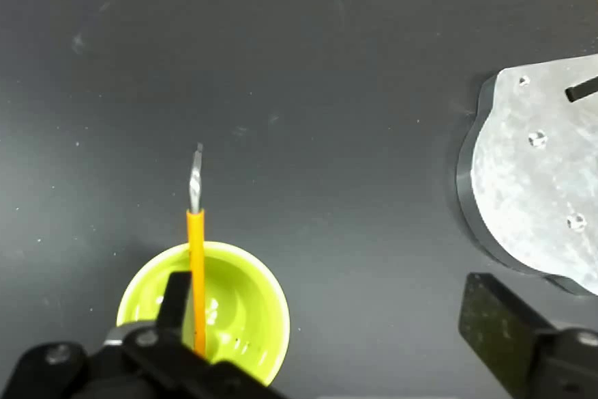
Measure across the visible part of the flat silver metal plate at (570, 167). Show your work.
True span ~ 18.3 cm
Opposite edges: (563, 59), (563, 289)
Apparent span = 289 - 59 = 230 px
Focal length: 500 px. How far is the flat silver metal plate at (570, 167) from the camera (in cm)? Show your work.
Distance = focal length * true span / apparent span = 500 * 18.3 / 230 = 39.8 cm
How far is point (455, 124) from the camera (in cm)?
40.0
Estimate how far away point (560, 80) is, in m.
0.398
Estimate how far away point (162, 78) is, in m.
0.360
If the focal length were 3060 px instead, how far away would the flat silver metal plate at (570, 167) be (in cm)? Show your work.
Distance = focal length * true span / apparent span = 3060 * 18.3 / 230 = 243.5 cm
